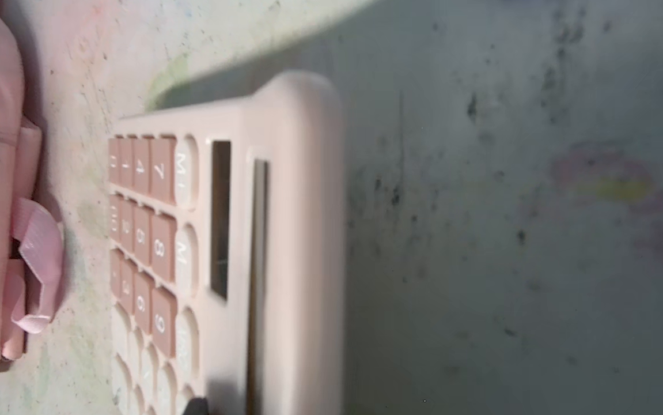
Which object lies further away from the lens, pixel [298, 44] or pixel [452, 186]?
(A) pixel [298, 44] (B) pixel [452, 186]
(A) pixel [298, 44]
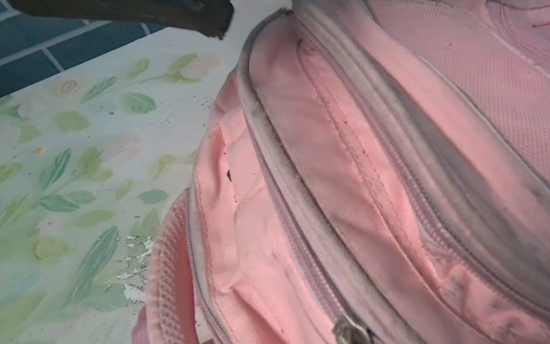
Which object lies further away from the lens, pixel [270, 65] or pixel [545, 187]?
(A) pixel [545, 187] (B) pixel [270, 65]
(B) pixel [270, 65]
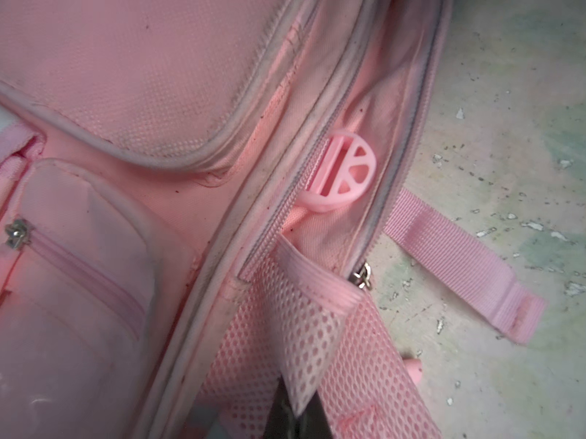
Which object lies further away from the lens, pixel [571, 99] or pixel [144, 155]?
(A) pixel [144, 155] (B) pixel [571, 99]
(B) pixel [571, 99]
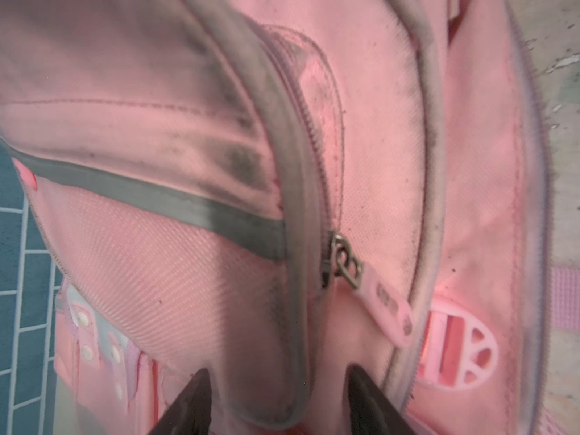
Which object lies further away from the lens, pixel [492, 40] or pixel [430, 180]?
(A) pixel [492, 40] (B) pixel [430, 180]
(A) pixel [492, 40]
